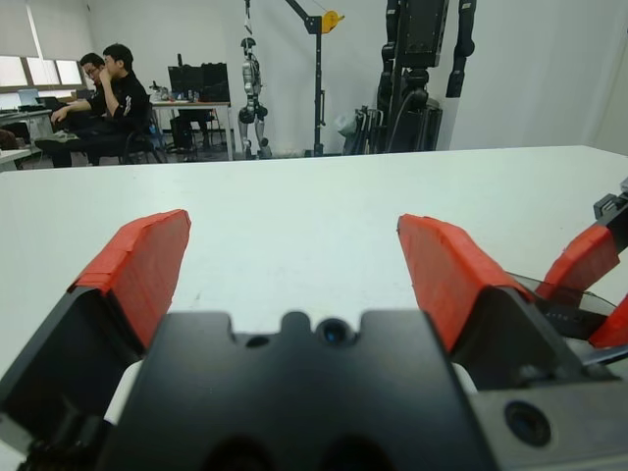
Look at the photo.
Q: So how far away from us is the point at (465, 130) in this picture (metres)?
A: 2.60 m
Q: Along the viewing direction, how far away is the point at (35, 210) (metres)?
A: 0.43 m
Q: Which sits closer to the camera, the point at (391, 19) or the point at (357, 25), in this frame?
A: the point at (391, 19)
Q: For this photo, is the point at (546, 101) or the point at (194, 120) closer to the camera?
A: the point at (546, 101)
Q: Report the depth value at the point at (143, 137). Use metres.
A: 2.53 m
